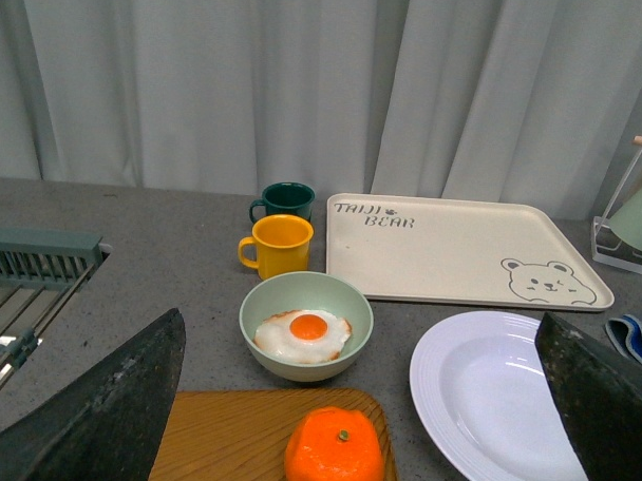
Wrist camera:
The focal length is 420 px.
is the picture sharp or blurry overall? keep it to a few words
mostly sharp and clear
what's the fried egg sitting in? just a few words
a pale green bowl
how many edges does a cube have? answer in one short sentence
a cube has twelve edges.
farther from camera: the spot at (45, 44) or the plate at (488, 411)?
The spot at (45, 44).
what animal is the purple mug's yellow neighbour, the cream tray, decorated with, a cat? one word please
bear
